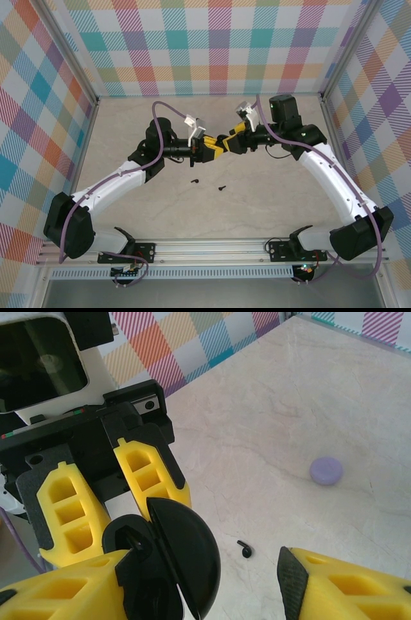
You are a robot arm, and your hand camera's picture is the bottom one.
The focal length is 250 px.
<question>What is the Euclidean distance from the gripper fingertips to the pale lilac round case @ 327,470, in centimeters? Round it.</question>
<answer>38</answer>
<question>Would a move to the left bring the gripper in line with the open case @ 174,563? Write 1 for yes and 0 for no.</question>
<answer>1</answer>
